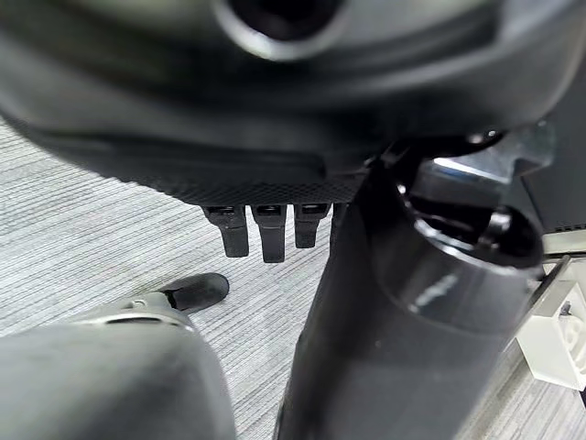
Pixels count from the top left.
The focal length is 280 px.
The z-distance from the camera to the point at <393, 397> is 72 millimeters.
The z-distance from the camera to the point at <524, 67> is 48 millimeters.
The z-distance from the camera to the point at <336, 426> is 81 millimeters.
The z-distance from the camera to the point at <203, 233> is 595 millimeters.
